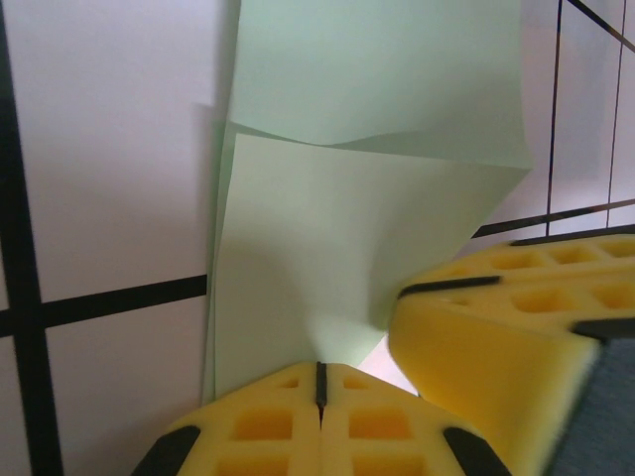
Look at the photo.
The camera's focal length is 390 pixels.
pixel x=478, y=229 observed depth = 0.14 m
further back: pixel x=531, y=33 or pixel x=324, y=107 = pixel x=531, y=33
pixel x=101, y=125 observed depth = 0.06 m
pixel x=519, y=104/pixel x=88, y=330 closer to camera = pixel x=88, y=330
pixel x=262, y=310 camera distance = 0.08 m
